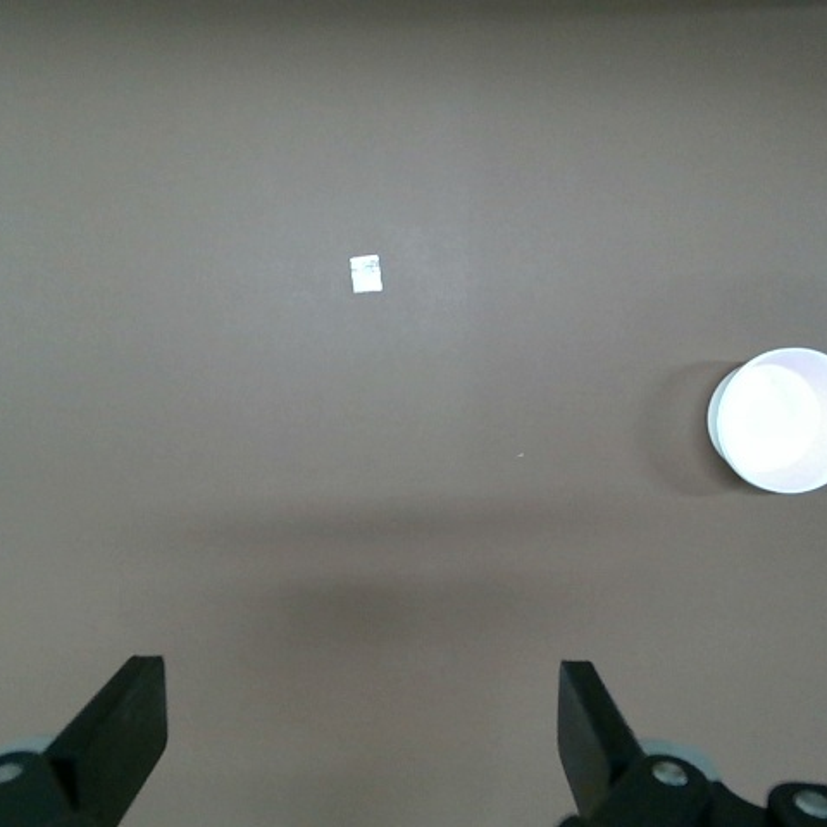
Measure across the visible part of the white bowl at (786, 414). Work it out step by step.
True size ≈ 11.9 cm
Edges: (786, 348), (786, 491)
Apparent size = 491 - 348 = 143 px
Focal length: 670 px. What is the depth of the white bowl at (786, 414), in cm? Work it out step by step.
Depth = focal length * true size / apparent size = 670 * 11.9 / 143 = 55.8 cm
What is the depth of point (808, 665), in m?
0.603
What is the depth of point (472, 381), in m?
0.582
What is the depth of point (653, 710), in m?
0.604
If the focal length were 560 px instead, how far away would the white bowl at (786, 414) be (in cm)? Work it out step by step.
Depth = focal length * true size / apparent size = 560 * 11.9 / 143 = 46.6 cm
